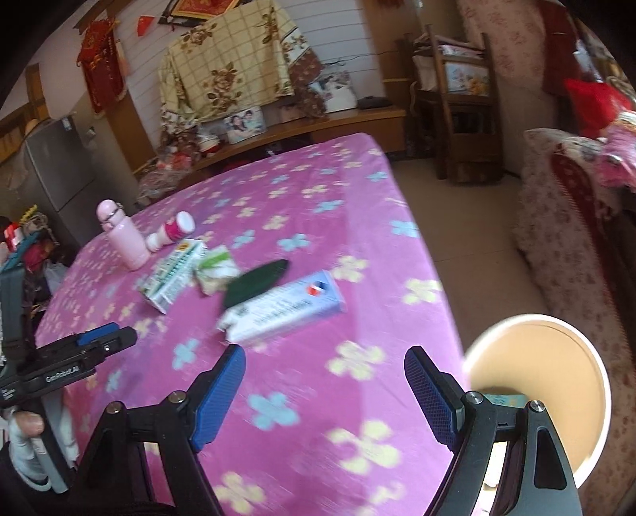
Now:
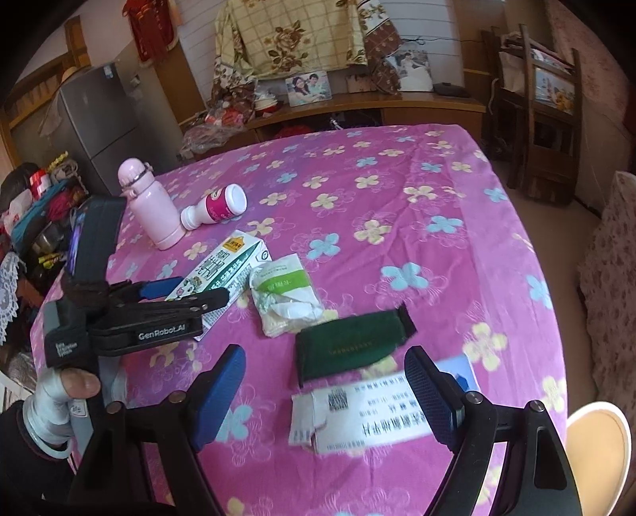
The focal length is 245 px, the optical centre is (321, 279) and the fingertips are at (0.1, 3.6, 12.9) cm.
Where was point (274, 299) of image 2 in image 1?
[208, 270]
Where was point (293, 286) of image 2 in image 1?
[220, 260]
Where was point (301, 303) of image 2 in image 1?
[224, 267]
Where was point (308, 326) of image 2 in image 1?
[230, 282]
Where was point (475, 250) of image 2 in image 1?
[348, 215]
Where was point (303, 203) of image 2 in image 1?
[232, 216]
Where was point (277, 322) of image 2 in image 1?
[211, 282]
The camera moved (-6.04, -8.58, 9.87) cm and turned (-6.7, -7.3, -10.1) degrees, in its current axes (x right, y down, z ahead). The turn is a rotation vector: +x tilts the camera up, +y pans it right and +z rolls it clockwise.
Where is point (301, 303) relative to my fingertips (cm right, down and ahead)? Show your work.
Match in image 1: (224, 267)
Lens distortion: small
With the camera's turn undone = (224, 267) rotated by (6.7, 7.3, 10.1) degrees = (263, 225)
Parallax in y = 225 − 303 = -78 px
Pixels from centre = 225 − 279 = -54 px
Depth = (focal length × move down − pixels from centre × move ahead) / parallax = (245 × (-8.58) − (-54) × 9.87) / (-78) = (-2102.1 − (-532.98)) / (-78) = -1569.12 / (-78) = 20.1 cm
Right of the camera = (x − centre x) × depth / focal length = (301 − 321) × 20.1 / 245 = -1.6 cm
Down from the camera = (y − centre y) × depth / focal length = (303 − 279) × 20.1 / 245 = 2.0 cm
From the fingertips = (right, down, depth) − fingertips = (-1.6, 2.0, 20.1) − (0.1, 3.6, 12.9) = (-1.7, -1.6, 7.2) cm
If I closed now, would that point be between the fingertips? no
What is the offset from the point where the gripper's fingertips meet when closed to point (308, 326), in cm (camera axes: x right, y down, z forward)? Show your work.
Match in image 1: (230, 282)
Lens distortion: small
With the camera's turn undone = (230, 282) rotated by (6.7, 7.3, 10.1) degrees = (267, 241)
Parallax in y = 241 − 326 = -85 px
Pixels from centre = 241 − 279 = -38 px
Depth = (focal length × move down − pixels from centre × move ahead) / parallax = (245 × (-8.58) − (-38) × 9.87) / (-85) = (-2102.1 − (-375.06)) / (-85) = -1727.04 / (-85) = 20.3 cm
Right of the camera = (x − centre x) × depth / focal length = (308 − 321) × 20.3 / 245 = -1.1 cm
Down from the camera = (y − centre y) × depth / focal length = (326 − 279) × 20.3 / 245 = 3.9 cm
From the fingertips = (right, down, depth) − fingertips = (-1.1, 3.9, 20.3) − (0.1, 3.6, 12.9) = (-1.2, 0.3, 7.4) cm
If I closed now, would that point be between the fingertips? no
